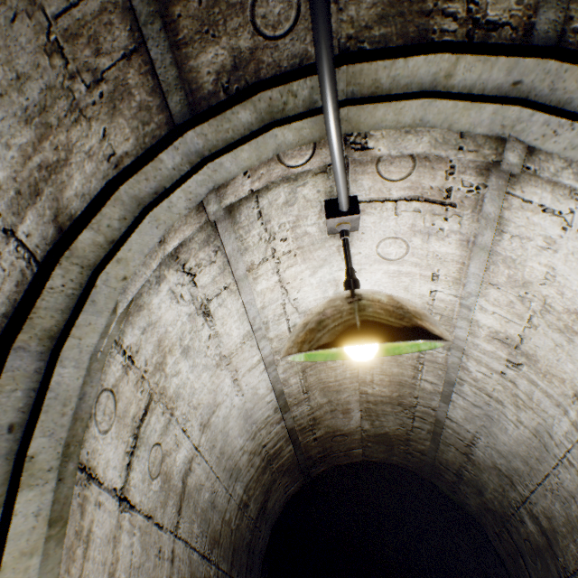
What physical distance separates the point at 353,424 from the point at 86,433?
1.50 metres

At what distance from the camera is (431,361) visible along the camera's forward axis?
1.37 meters

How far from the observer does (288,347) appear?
2.53 feet

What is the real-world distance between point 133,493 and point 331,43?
1.36m

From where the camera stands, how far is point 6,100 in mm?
562

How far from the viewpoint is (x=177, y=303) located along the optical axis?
39.0 inches

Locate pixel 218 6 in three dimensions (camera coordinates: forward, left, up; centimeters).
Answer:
(65, 16, 64)

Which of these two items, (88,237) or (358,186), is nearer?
(88,237)

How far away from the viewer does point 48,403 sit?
0.65 meters

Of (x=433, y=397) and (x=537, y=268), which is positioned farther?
(x=433, y=397)

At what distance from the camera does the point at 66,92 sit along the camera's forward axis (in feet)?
2.02

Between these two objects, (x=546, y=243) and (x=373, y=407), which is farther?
(x=373, y=407)

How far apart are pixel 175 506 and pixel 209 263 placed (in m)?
1.00

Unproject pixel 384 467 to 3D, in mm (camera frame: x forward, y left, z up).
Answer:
(3703, -1221, -2286)

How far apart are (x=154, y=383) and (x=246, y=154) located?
81cm

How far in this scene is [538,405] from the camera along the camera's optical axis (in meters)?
1.16

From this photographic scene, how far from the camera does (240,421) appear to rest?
1.45m

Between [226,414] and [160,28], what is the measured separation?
1.36 m

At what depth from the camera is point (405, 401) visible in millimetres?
1622

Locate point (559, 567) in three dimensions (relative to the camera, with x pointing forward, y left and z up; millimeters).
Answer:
(1378, -1290, -1328)

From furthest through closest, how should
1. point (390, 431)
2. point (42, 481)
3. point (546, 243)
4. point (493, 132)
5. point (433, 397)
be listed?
point (390, 431), point (433, 397), point (546, 243), point (493, 132), point (42, 481)

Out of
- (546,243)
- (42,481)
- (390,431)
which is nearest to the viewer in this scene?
(42,481)

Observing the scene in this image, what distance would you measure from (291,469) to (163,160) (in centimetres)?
201
